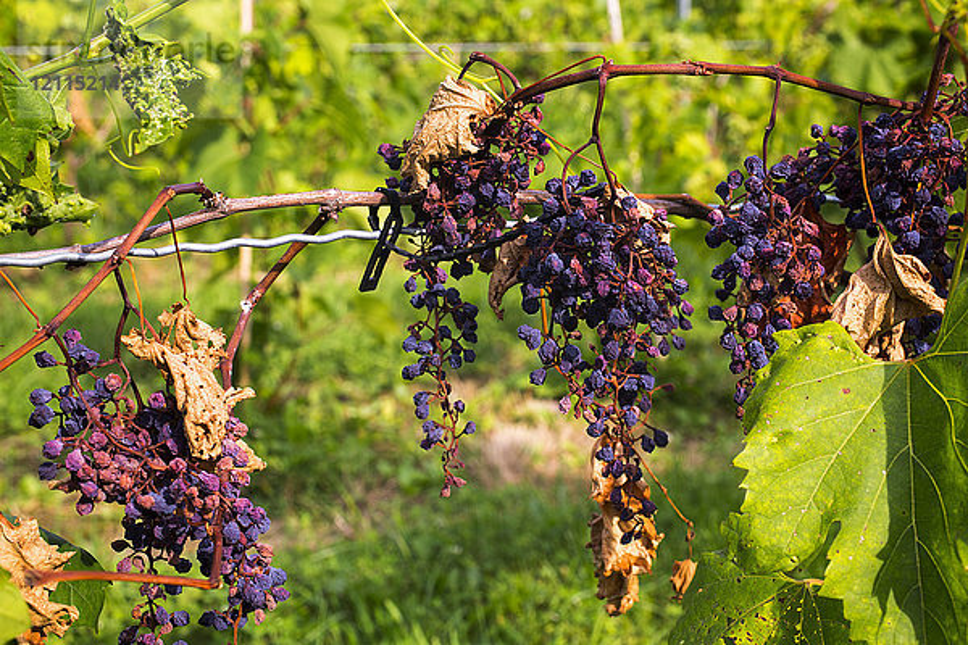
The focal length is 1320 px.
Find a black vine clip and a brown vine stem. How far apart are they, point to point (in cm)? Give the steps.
Black vine clip: pixel (383, 239), depth ~ 62.7 cm
Brown vine stem: pixel (707, 71), depth ~ 60.5 cm
Gap across the image ~ 16.9 cm
Depth gap = 62.7 - 60.5 = 2.2 cm
Total distance = sqrt(gap across the image**2 + depth gap**2) = sqrt(16.9**2 + 2.2**2) = 17.0 cm
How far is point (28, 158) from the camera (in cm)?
61.4
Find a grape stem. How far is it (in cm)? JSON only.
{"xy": [265, 289], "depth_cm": 61.3}
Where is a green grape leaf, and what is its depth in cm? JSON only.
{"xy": [79, 589], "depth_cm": 63.6}
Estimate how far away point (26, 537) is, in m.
0.561
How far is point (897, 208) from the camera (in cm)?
60.8
